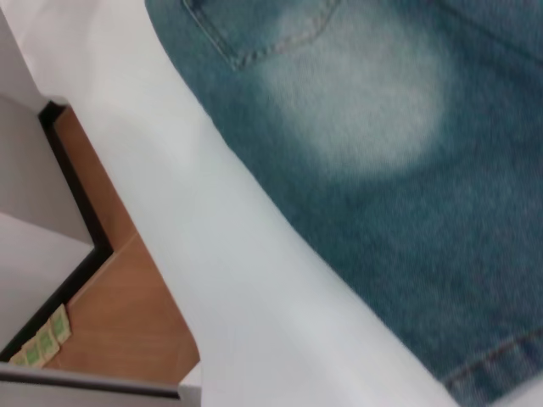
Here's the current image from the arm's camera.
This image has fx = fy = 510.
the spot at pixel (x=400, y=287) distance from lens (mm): 240
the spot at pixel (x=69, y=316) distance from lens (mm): 1427
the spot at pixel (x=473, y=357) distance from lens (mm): 211
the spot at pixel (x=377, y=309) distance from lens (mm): 242
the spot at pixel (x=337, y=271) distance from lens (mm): 260
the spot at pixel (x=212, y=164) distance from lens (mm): 338
